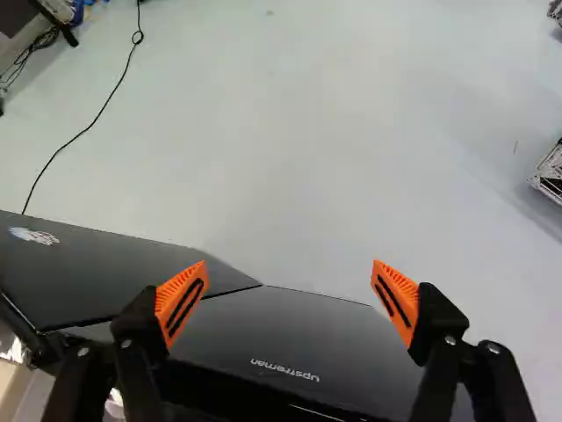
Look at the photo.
So how far away from us is the point at (x=230, y=209) in this picture? Report lengths in centimeters.
Answer:
112 centimetres
So how far away from us is the point at (x=339, y=156) in this picture? Report lengths in centimeters.
Answer:
109 centimetres
So how far away from us is the point at (x=489, y=262) in this picture? Report lengths in centimeters.
Answer:
87 centimetres
So how far away from us is the point at (x=143, y=360) in this picture? Report lengths in centimeters.
Answer:
10 centimetres
So how far away from us is the point at (x=216, y=77) in this picture? Report lengths in centimeters.
Answer:
137 centimetres
